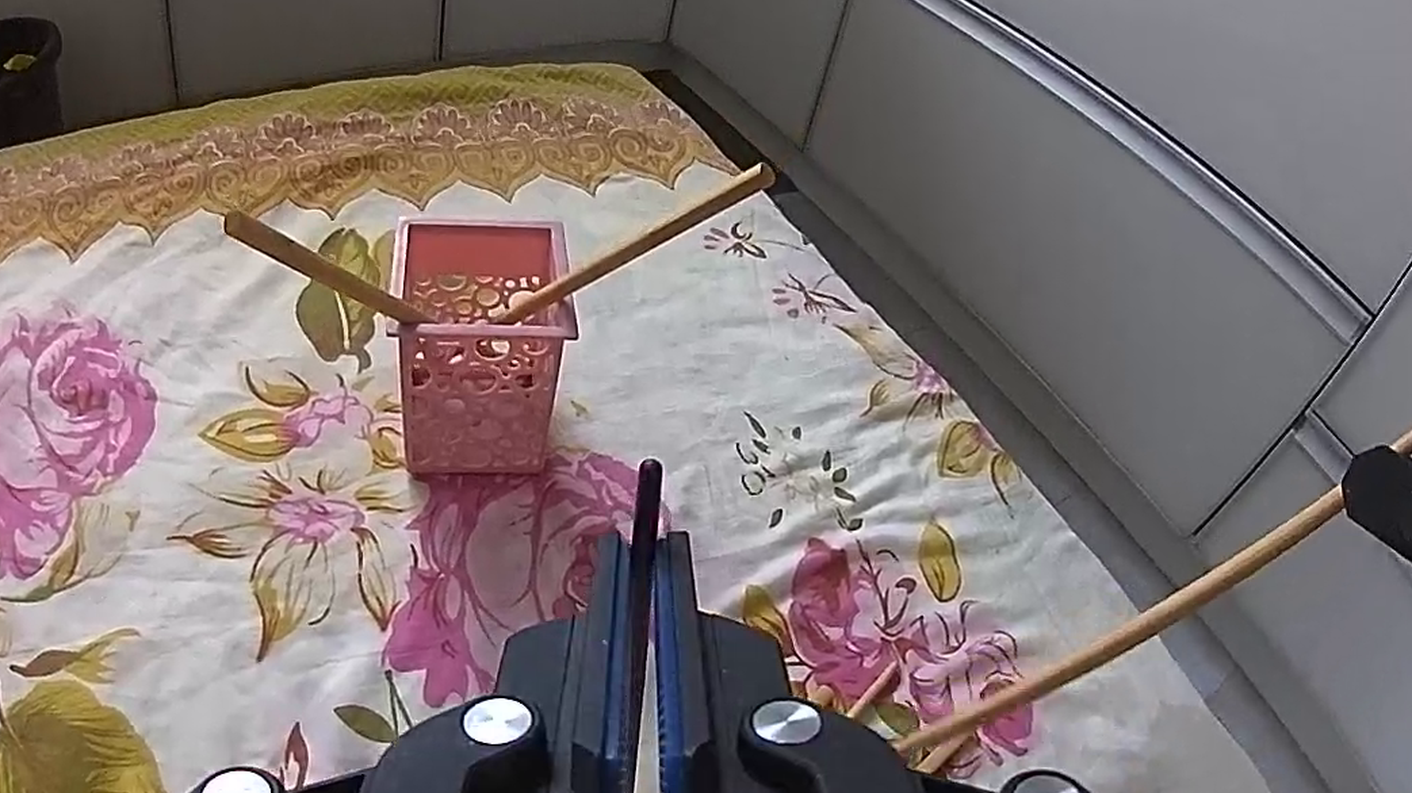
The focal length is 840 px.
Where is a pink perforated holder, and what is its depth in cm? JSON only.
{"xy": [479, 389], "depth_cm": 35.4}
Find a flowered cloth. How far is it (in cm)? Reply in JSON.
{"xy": [163, 547], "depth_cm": 32.6}
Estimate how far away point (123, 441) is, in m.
0.36
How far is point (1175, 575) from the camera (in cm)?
77.9
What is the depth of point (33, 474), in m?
0.33
